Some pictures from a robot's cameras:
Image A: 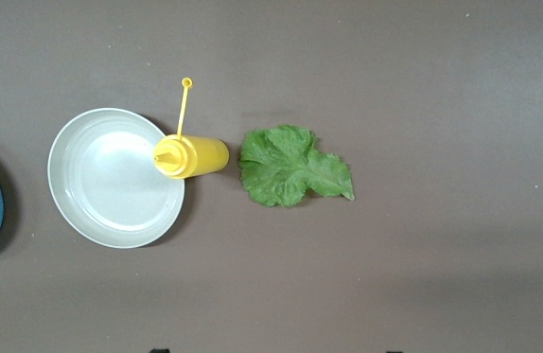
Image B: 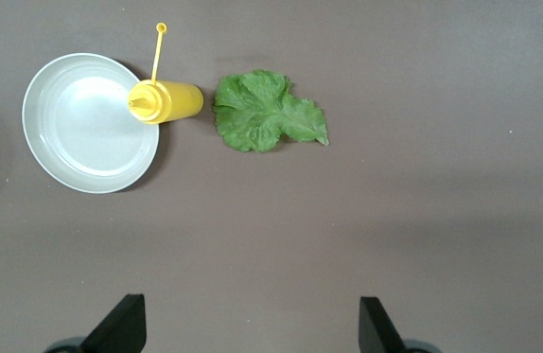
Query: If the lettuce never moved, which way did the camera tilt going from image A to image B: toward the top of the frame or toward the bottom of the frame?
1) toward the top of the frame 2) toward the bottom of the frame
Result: 2
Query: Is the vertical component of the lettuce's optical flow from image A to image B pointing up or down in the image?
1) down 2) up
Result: 2
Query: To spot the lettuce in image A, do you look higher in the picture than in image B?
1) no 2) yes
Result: 1
